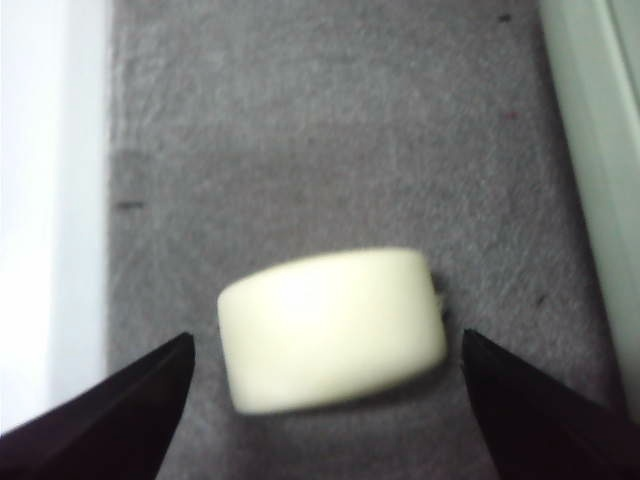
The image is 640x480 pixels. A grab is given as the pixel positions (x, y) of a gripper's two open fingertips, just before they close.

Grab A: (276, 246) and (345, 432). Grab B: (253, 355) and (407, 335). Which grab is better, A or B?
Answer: A

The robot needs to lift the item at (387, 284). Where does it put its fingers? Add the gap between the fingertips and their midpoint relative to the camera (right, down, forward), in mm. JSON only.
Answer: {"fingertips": [[309, 236], [355, 431]], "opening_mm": 60, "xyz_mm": [1, 28, 139]}

